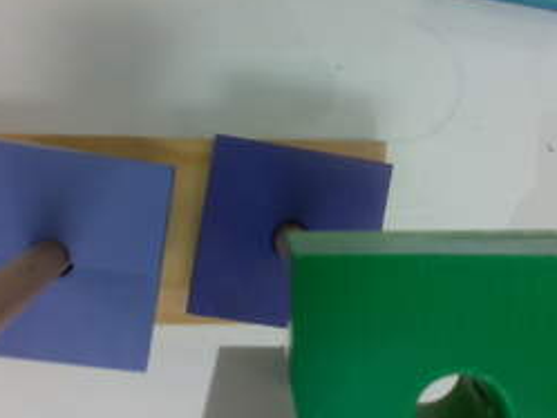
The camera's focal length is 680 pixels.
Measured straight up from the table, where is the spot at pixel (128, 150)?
It's 19 mm up.
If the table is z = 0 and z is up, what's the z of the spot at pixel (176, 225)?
Its height is 22 mm.
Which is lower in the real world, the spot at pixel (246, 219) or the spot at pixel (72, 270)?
The spot at pixel (246, 219) is lower.
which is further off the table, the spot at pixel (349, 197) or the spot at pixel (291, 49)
The spot at pixel (349, 197) is higher.
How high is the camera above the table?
The camera is at 328 mm.
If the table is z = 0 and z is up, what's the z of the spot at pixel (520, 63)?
Its height is 0 mm.
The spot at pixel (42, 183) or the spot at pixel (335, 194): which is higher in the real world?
The spot at pixel (42, 183) is higher.
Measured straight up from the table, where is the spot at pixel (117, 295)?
Its height is 82 mm.
